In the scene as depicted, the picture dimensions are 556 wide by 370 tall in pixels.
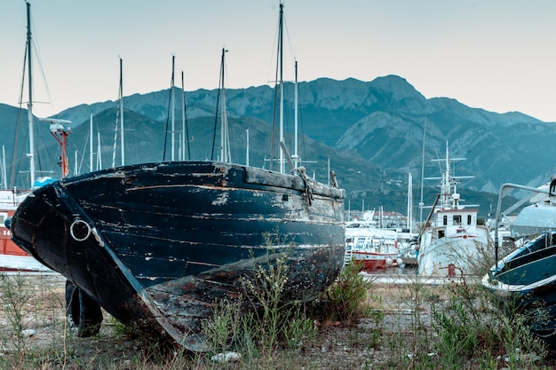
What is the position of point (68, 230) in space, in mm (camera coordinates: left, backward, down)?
(1817, -4918, 394)

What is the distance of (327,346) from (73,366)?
8.32ft

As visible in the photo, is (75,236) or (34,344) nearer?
(75,236)

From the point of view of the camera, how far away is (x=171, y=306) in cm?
502

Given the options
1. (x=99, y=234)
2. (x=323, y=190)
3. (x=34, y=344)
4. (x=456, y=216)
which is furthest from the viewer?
(x=456, y=216)

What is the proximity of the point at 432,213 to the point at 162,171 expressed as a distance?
2788 centimetres

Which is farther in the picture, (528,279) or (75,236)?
(528,279)

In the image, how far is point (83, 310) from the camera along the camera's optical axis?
6.06 meters

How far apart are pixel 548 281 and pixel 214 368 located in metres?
3.00

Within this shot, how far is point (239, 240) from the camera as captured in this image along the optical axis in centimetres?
533

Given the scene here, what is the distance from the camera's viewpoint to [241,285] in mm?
5402

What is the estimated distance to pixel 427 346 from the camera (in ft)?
17.3

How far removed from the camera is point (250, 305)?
553 cm

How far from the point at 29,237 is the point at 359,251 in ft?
95.7

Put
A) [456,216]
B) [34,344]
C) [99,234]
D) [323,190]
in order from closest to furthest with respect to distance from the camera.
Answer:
[99,234] < [34,344] < [323,190] < [456,216]

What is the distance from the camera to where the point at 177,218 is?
5055mm

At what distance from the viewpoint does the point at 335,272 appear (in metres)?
7.57

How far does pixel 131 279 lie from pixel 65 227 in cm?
75

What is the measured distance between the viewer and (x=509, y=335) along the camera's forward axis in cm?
426

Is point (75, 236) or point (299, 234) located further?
point (299, 234)

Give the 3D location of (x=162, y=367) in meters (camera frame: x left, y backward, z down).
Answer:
(0.97, -4.76, 1.54)

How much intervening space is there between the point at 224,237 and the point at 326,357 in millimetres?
1576

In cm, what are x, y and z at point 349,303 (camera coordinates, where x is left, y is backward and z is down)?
(-95, -751, 158)
